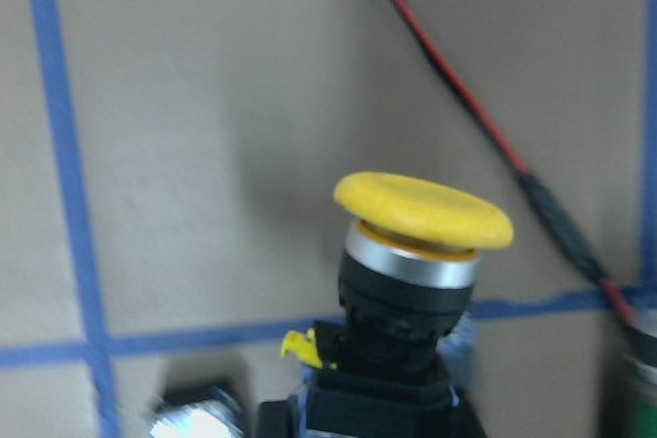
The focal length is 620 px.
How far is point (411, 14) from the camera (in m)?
0.25
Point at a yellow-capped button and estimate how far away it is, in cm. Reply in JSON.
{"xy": [415, 208], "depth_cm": 12.7}
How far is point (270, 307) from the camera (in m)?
0.27
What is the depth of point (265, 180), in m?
0.26
